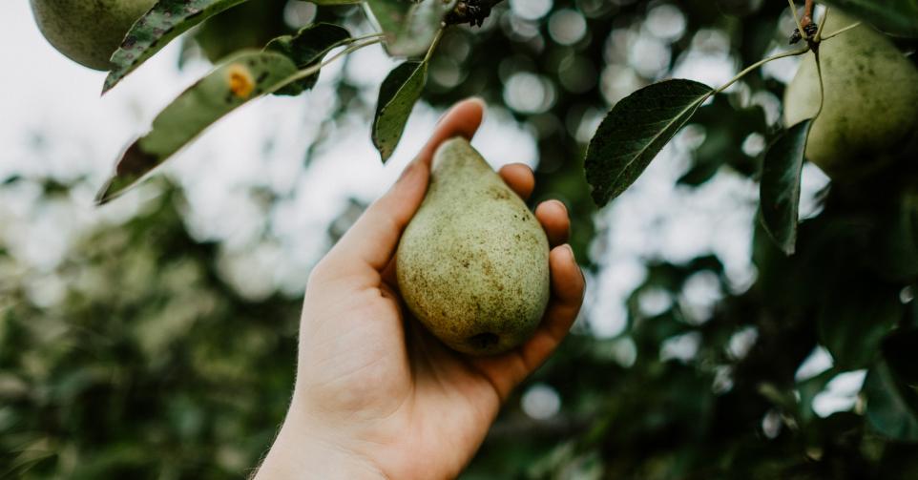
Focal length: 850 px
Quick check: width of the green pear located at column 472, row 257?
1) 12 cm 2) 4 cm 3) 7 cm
3
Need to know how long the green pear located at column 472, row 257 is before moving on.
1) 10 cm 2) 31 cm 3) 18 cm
1
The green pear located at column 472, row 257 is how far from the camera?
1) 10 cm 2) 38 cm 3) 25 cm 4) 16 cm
2
